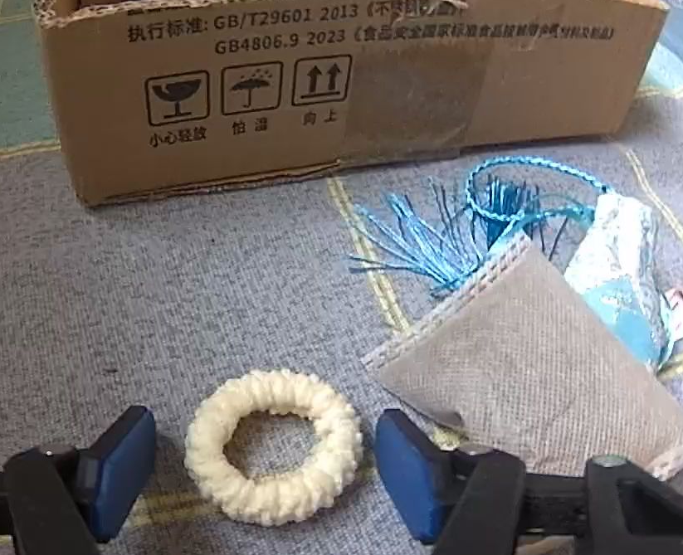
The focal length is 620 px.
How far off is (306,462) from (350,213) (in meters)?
0.098

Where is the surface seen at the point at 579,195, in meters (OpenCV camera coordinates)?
(0.102, -0.035, 0.250)

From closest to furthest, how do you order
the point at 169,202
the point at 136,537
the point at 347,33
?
the point at 136,537 → the point at 347,33 → the point at 169,202

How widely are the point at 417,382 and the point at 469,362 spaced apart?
0.60 inches

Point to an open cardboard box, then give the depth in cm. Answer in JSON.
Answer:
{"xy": [357, 82], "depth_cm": 20.1}

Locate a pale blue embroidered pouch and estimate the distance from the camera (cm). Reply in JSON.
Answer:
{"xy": [617, 264], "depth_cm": 18.0}

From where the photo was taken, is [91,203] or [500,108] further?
[500,108]

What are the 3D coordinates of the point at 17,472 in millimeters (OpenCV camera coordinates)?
(-51, 32, 85)

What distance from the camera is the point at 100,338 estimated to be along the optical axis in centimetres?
17.3

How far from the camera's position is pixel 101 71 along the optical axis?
16.3cm

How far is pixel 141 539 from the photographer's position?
138 mm

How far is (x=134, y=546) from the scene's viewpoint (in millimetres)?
137

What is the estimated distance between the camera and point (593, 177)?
258 mm

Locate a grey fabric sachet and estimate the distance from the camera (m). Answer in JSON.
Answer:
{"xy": [539, 372], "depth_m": 0.156}

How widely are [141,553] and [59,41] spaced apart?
0.138 metres

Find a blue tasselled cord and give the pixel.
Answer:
[449, 228]

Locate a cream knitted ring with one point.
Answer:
[274,448]

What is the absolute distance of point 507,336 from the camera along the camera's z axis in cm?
16.2

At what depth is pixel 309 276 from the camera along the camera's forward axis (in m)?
0.200

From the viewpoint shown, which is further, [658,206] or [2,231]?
[658,206]

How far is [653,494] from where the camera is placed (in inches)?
3.33
